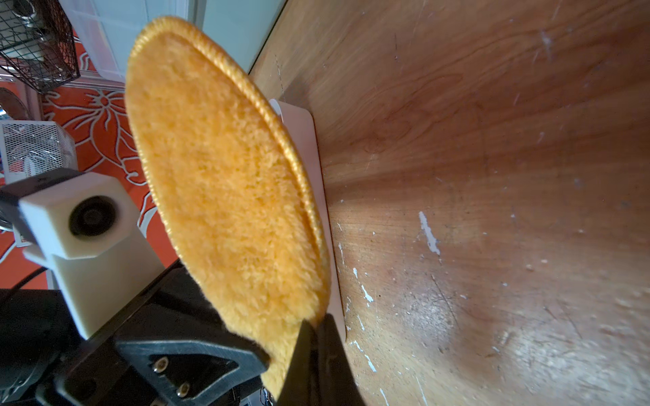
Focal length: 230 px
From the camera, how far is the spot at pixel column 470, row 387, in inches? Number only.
6
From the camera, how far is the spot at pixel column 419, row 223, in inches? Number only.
6
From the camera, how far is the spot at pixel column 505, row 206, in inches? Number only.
5
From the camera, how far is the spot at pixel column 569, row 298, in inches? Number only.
4
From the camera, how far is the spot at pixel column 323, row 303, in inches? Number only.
3
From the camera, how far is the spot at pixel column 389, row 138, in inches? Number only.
7
